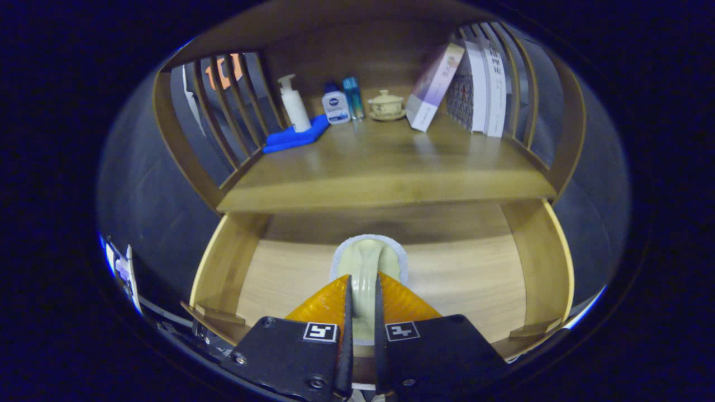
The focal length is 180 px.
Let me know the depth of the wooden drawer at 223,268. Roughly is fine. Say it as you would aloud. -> two hundred eleven millimetres
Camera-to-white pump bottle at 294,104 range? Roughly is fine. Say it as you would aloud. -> three hundred thirty-eight millimetres
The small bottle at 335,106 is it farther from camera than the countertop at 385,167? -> yes
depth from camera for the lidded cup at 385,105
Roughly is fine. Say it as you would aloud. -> three hundred thirty-five millimetres
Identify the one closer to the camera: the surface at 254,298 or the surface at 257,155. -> the surface at 254,298
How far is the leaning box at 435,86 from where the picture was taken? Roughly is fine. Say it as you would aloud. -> two hundred twenty-nine millimetres
